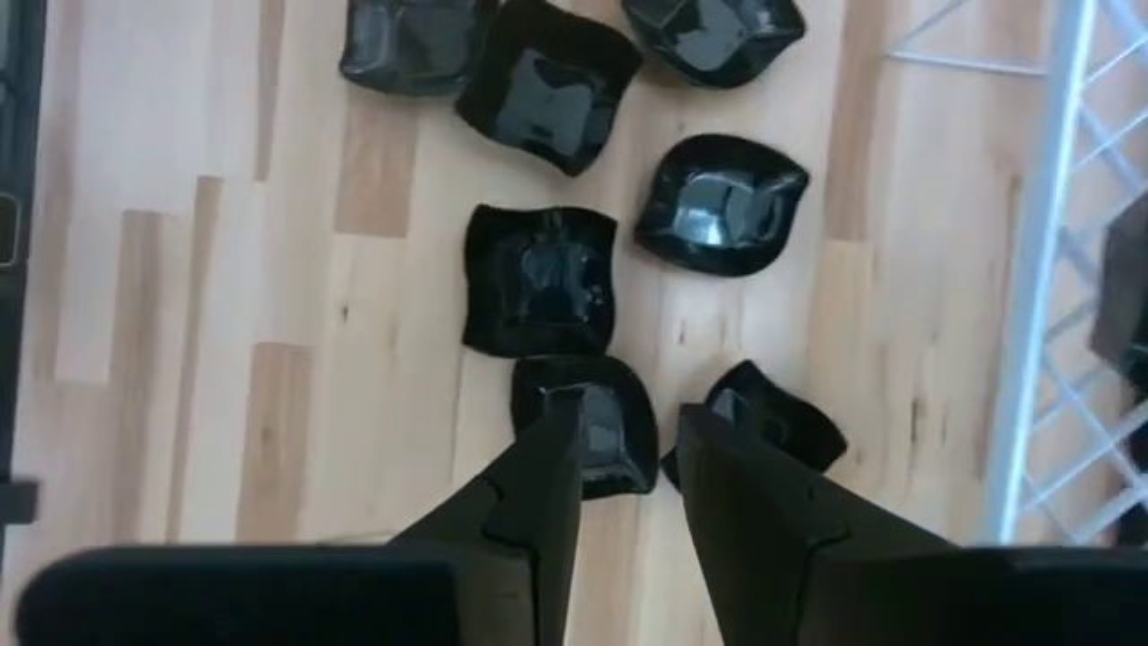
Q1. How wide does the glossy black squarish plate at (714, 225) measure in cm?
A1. 9.0

